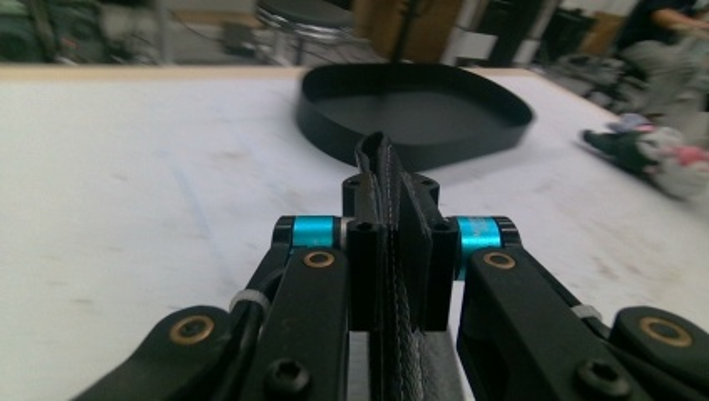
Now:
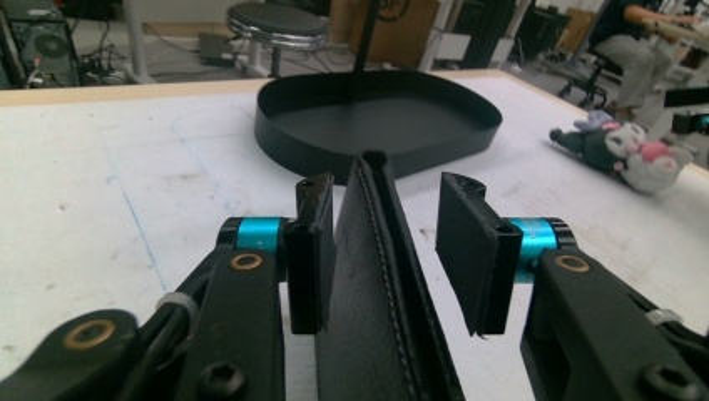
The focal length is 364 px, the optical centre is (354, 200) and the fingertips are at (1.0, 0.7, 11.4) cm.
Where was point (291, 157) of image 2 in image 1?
[333, 143]
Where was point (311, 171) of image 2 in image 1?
[350, 157]
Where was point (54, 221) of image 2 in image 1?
[114, 190]
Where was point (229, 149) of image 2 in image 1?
[270, 132]
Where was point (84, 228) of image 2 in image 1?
[142, 198]
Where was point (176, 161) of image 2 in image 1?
[222, 140]
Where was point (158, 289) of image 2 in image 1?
[214, 260]
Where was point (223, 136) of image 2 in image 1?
[263, 119]
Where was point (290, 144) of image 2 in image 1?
[333, 130]
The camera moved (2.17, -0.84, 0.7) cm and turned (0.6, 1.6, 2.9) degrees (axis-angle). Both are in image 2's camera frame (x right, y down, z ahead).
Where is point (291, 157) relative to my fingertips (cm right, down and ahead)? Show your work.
Match in image 1: (333, 143)
Lens distortion: small
Corrected for the turn = (333, 143) rotated by (-0.6, -1.6, -2.9) degrees = (320, 148)
Shift in x = 320 - 291 = 29 px
Pixels from centre = 320 - 354 = -34 px
Depth = (focal length × move right - pixels from centre × move ahead) / shift = (364 × 2.17 - (-34) × 0.7) / 29 = (789.88 - (-23.8)) / 29 = 813.68 / 29 = 28.1 cm
Right of the camera = (x - centre x) × depth / focal length = (291 - 354) × 28.1 / 364 = -4.9 cm
Down from the camera = (y - centre y) × depth / focal length = (157 - 200) × 28.1 / 364 = -3.3 cm
From the fingertips = (right, down, depth) - fingertips = (-4.9, -3.3, 28.1) - (1.0, 0.7, 11.4) = (-5.9, -4.0, 16.7) cm
Between the fingers? no
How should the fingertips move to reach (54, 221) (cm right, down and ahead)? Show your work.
Match in image 1: (114, 190)
Lens distortion: small
Corrected for the turn = (114, 190) rotated by (-0.6, -1.6, -2.9) degrees = (99, 206)
Shift in x = 99 - 54 = 45 px
Pixels from centre = 99 - 354 = -255 px
Depth = (focal length × move right - pixels from centre × move ahead) / shift = (364 × 2.17 - (-255) × 0.7) / 45 = (789.88 - (-178.5)) / 45 = 968.38 / 45 = 21.5 cm
Right of the camera ≈ -18.0 cm
Down from the camera ≈ 1.2 cm
From the fingertips = (right, down, depth) - fingertips = (-18.0, 1.2, 21.5) - (1.0, 0.7, 11.4) = (-19.0, 0.5, 10.1) cm
Between the fingers? no
